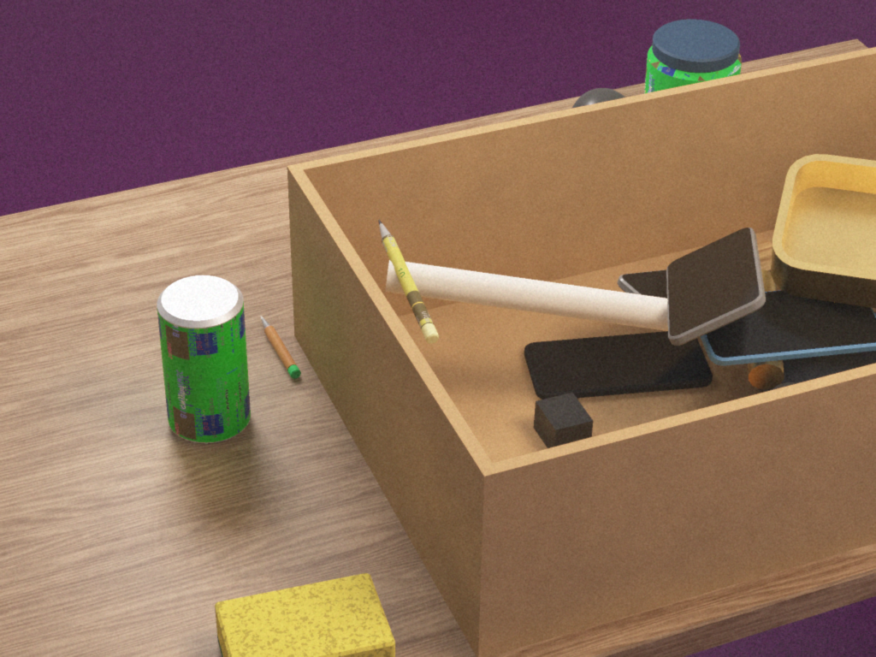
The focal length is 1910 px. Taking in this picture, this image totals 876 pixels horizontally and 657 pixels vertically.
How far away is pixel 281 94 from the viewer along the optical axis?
11.040 ft

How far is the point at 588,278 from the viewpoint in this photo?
1.692 m

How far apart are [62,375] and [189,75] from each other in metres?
1.905

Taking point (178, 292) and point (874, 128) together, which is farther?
point (874, 128)

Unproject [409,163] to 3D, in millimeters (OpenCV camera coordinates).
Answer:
(-23, -134, 1556)

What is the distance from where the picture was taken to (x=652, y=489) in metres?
1.298

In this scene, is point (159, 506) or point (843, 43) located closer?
point (159, 506)

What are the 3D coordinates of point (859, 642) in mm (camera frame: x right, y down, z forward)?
(512, 382, 2325)

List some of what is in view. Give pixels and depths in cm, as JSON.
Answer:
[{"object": "pen", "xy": [281, 349], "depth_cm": 159.6}, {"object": "phone", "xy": [615, 365], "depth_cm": 157.9}]

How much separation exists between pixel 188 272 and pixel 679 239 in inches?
17.33

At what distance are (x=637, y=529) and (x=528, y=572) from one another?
0.272 ft

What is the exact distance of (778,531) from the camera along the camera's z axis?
1.376 meters

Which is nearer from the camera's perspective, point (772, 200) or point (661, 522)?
point (661, 522)

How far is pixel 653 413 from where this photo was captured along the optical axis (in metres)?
1.543

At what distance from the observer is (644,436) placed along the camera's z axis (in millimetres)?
1265

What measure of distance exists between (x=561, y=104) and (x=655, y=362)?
44.1 cm

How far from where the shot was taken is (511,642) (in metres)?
1.333

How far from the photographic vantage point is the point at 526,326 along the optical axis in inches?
64.36
